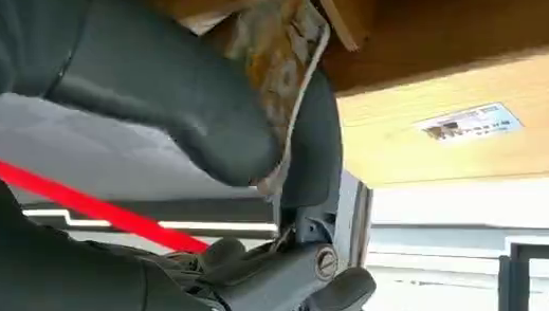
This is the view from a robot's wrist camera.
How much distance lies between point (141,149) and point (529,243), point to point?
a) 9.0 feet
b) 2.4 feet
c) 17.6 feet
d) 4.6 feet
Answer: a
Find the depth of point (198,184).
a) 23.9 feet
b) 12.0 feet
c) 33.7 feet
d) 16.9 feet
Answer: b
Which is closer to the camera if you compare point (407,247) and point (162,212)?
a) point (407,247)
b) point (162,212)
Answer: a
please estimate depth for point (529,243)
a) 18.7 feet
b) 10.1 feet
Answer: b
